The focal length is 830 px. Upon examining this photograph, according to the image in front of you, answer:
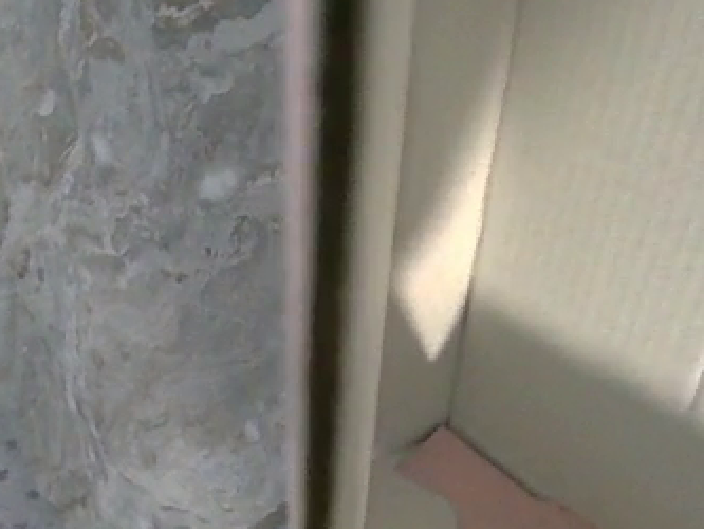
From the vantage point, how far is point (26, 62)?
48.4cm

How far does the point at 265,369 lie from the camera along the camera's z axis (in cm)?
35.8

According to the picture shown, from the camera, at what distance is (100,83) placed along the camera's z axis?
41.9 cm

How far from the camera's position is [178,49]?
14.04 inches

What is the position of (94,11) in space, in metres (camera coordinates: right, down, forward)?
(-0.127, -0.124, 0.406)

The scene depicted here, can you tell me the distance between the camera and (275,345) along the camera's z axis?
0.349 m

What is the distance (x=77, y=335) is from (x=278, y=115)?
0.900 ft

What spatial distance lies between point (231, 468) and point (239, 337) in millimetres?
77

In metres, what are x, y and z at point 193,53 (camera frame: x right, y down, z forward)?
(-0.067, -0.088, 0.347)

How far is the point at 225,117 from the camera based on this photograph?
1.113ft

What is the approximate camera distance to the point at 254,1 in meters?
0.309

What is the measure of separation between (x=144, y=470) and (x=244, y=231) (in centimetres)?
21.0

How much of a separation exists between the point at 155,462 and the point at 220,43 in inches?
10.01

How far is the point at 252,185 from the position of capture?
33.5 cm

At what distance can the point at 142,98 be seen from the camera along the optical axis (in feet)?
1.272

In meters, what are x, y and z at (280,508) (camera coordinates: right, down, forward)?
(-0.033, 0.113, 0.374)
